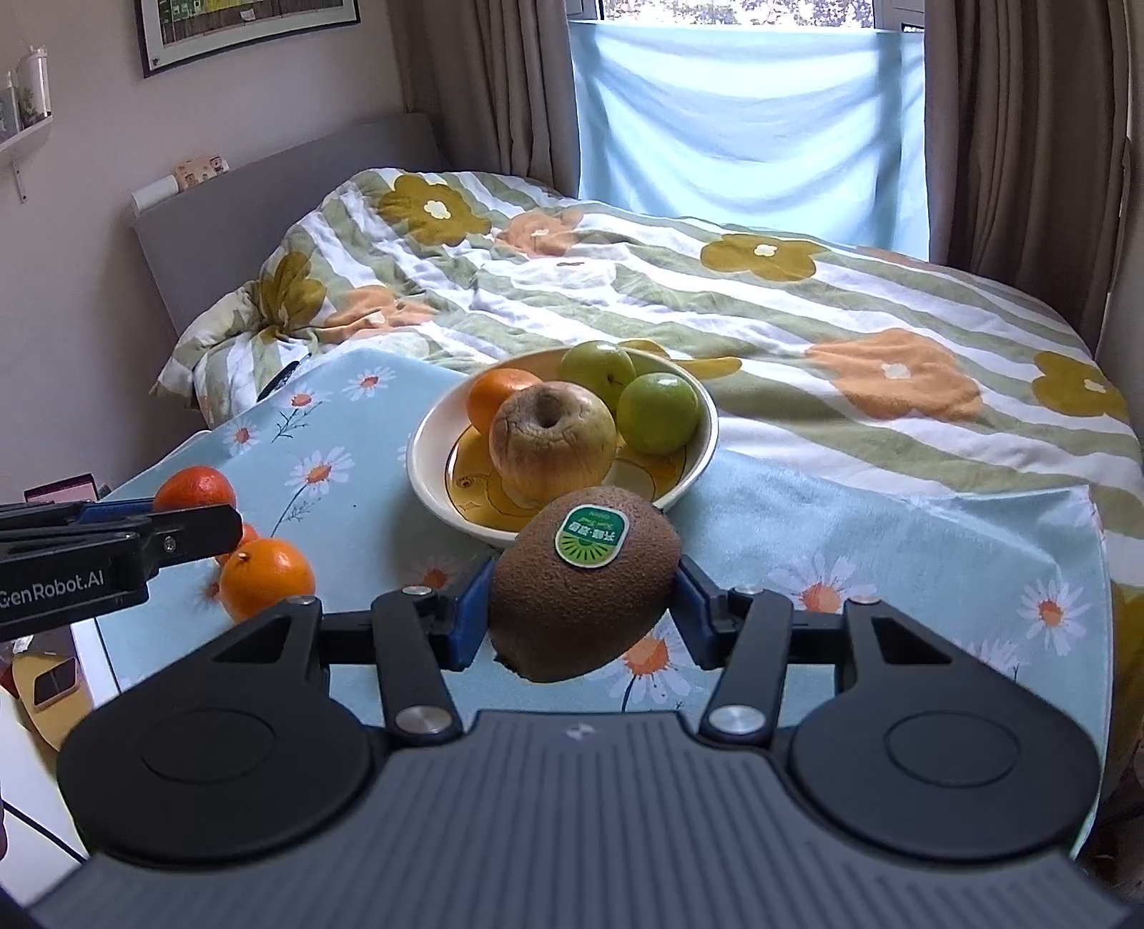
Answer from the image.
With only the camera's flash lighting them and equally reflective surfaces, which should I tell someone will look dimmer, the brown kiwi or the wrinkled apple?
=> The wrinkled apple
Of the wrinkled apple and the brown kiwi, is the brown kiwi the one that isn't nearer the camera?
=> No
